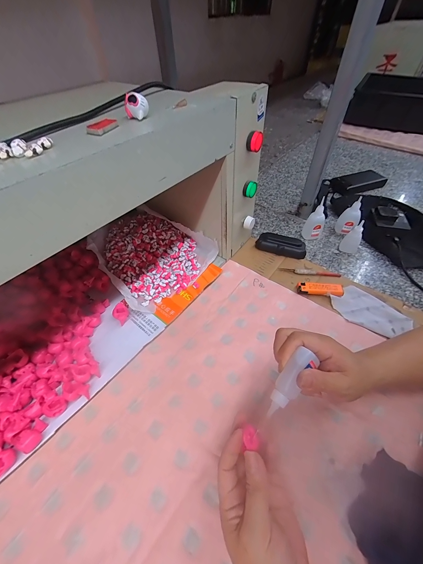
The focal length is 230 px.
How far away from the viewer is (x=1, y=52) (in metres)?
1.56

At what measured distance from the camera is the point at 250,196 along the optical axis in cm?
41.1

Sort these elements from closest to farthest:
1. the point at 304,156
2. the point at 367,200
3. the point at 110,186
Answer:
the point at 110,186
the point at 367,200
the point at 304,156

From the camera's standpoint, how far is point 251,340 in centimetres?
37.9

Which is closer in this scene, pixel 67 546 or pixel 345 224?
pixel 67 546

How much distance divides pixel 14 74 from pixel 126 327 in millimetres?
2534

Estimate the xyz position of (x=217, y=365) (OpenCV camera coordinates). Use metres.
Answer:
(0.010, 0.129, 0.349)

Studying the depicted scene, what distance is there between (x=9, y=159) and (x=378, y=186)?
2.707 ft

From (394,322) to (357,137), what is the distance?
2.757ft

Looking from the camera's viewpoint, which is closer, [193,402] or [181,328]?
[193,402]

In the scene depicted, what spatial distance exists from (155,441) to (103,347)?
159 millimetres

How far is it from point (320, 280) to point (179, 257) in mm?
287

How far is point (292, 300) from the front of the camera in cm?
42.2

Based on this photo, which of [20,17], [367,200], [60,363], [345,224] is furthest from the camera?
[20,17]

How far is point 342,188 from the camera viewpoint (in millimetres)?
634

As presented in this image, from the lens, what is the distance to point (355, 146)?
83.8 centimetres

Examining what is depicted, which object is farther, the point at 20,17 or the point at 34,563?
the point at 20,17

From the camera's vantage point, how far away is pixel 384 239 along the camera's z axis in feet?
1.65

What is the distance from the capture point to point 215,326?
39.1 centimetres

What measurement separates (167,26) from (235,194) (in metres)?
0.41

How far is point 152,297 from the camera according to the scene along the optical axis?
1.357ft

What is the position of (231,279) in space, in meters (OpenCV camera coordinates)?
(0.041, -0.005, 0.459)

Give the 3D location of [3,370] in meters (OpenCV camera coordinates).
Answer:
(-0.282, 0.120, 0.307)
